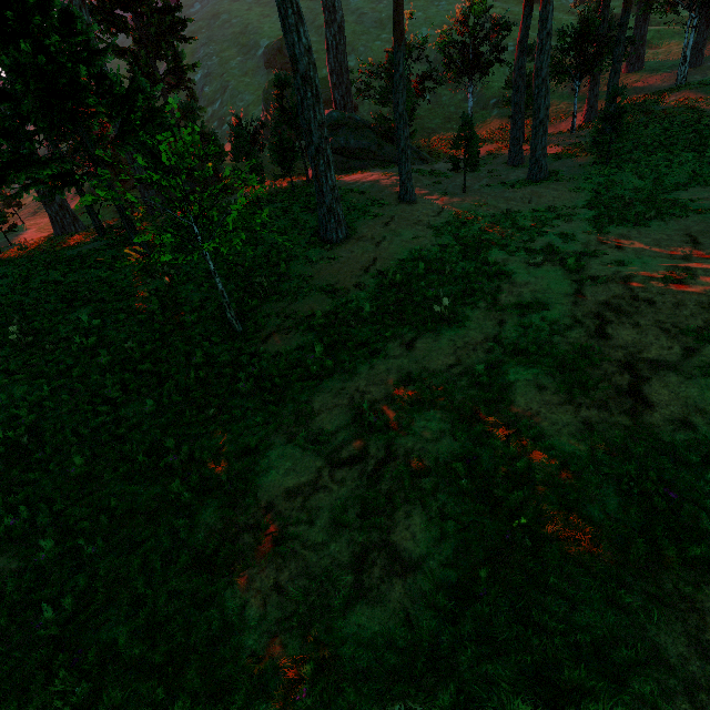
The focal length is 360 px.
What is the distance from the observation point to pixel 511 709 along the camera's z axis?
10.9 feet

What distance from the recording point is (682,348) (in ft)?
22.3

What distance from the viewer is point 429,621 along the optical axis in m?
4.08

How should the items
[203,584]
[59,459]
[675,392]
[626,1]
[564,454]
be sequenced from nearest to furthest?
[203,584] → [564,454] → [675,392] → [59,459] → [626,1]

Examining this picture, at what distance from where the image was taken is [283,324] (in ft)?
36.1

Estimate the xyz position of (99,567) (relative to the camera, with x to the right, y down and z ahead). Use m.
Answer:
(-4.08, 3.39, 5.67)

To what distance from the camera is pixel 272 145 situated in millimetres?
19406

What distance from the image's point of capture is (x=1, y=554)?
6316 mm

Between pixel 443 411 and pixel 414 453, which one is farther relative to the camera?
pixel 443 411

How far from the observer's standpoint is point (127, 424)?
8.61 m

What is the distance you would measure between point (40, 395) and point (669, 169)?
28.3m

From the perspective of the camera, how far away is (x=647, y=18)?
29.4m

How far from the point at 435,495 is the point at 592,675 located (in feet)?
7.89

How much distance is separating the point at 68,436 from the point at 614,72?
107 feet

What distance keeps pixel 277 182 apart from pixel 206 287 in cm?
2069

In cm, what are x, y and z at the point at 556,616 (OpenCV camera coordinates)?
(217, 281, 382)

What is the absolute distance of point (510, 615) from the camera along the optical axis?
13.0 feet

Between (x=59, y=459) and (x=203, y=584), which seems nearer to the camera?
(x=203, y=584)

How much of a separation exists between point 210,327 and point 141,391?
2827 millimetres

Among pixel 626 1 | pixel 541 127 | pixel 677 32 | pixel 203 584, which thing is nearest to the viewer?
pixel 203 584

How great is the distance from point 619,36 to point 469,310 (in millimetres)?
23873

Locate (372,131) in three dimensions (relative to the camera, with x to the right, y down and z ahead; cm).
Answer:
(135, -1751, 2781)

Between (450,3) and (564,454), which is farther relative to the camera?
(450,3)
